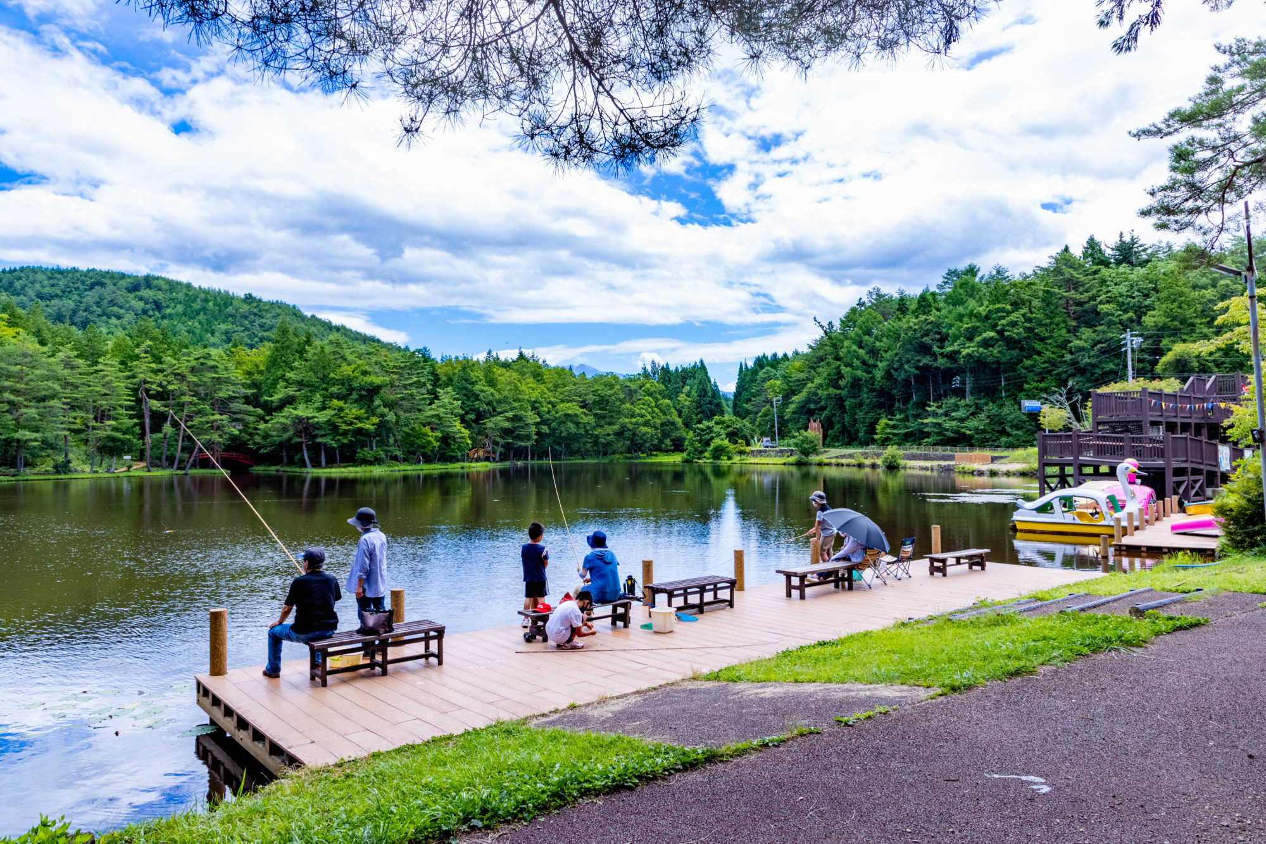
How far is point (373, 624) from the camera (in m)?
7.371
